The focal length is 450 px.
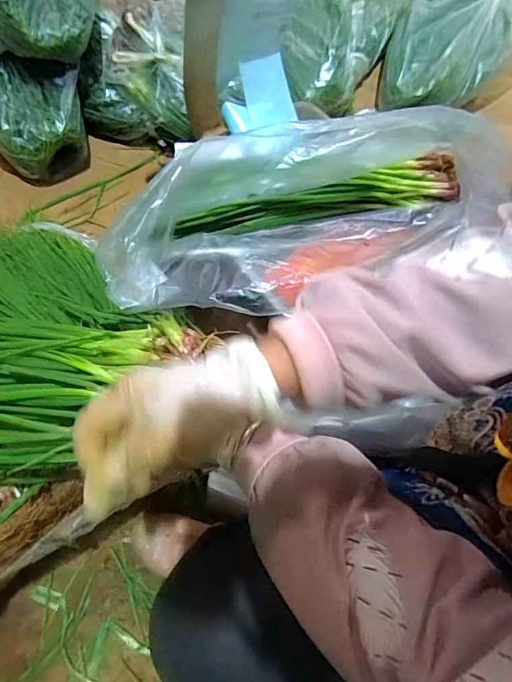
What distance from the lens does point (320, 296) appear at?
28.2 centimetres

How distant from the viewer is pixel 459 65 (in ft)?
3.481

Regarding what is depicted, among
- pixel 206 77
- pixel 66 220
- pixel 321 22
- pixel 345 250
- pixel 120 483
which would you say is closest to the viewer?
pixel 120 483

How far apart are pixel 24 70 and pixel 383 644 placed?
1.068 metres

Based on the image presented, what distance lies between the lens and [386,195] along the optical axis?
2.129 ft

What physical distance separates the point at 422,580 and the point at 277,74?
692 millimetres

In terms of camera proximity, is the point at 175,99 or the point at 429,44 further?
the point at 429,44

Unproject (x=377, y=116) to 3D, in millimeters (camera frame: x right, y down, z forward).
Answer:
(114, -223, 480)

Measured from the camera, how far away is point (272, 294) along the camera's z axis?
56.3cm

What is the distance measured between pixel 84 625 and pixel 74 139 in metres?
0.872

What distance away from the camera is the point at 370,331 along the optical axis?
263mm

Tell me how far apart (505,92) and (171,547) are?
1295 mm

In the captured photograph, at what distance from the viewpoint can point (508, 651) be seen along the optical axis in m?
0.227

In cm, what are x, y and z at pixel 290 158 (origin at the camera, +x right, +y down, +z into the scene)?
(3.2, -20.1, 51.3)

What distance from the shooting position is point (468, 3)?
108.8 cm

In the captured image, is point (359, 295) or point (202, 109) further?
point (202, 109)

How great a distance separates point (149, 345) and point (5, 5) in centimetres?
75.9

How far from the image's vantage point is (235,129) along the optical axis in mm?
740

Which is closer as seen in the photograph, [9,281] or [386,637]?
[386,637]

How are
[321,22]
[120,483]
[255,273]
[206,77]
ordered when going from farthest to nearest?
1. [321,22]
2. [206,77]
3. [255,273]
4. [120,483]

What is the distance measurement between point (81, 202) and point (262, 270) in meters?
0.552

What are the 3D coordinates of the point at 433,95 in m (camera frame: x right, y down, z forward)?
(0.368, -0.532, 1.069)

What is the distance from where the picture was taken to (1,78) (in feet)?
2.727
